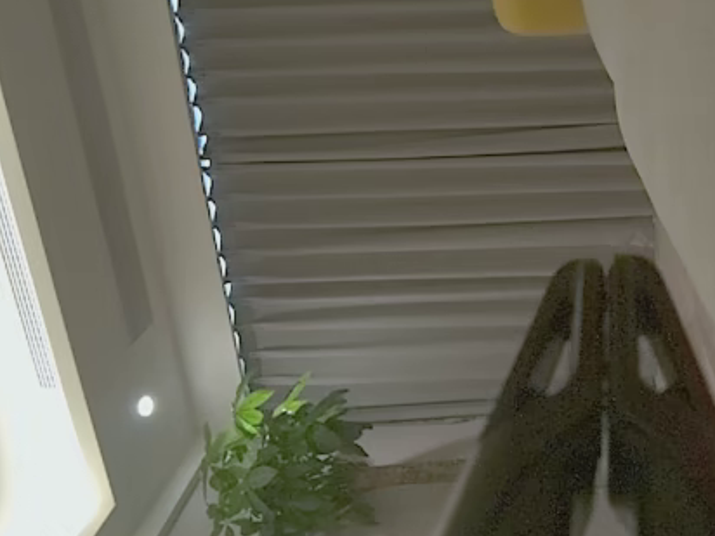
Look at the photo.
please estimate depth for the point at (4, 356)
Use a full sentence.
The camera is separated from the point at (4, 356) by 3.390 meters.
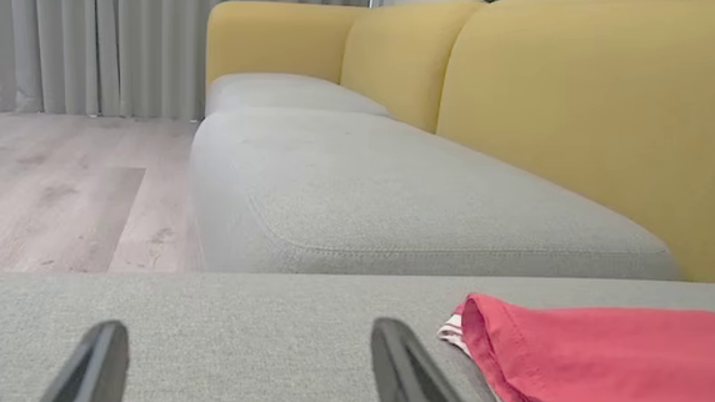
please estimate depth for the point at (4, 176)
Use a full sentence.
The camera is separated from the point at (4, 176) by 2.057 meters.
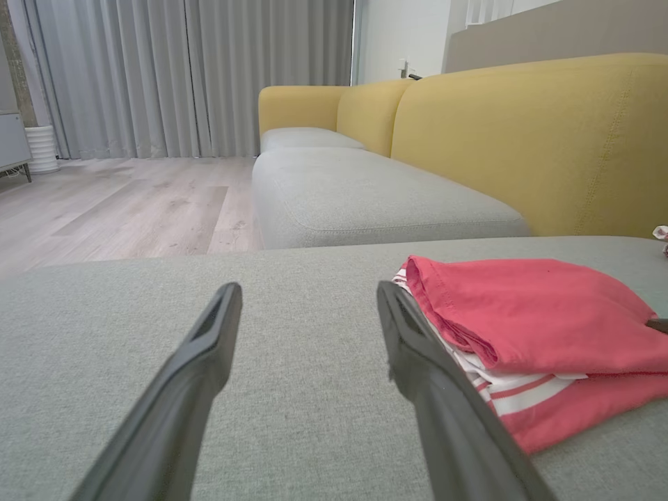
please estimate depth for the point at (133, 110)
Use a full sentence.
The camera is separated from the point at (133, 110) by 3.233 meters.
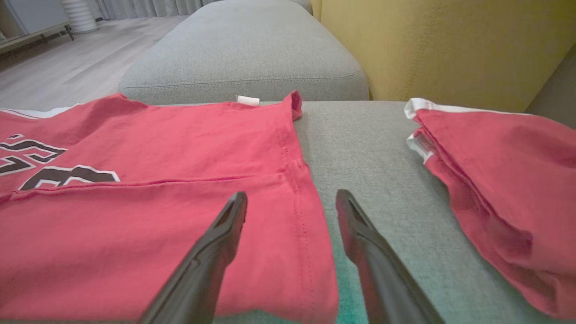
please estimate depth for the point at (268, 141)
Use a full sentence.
The camera is separated from the point at (268, 141) by 0.187 meters.
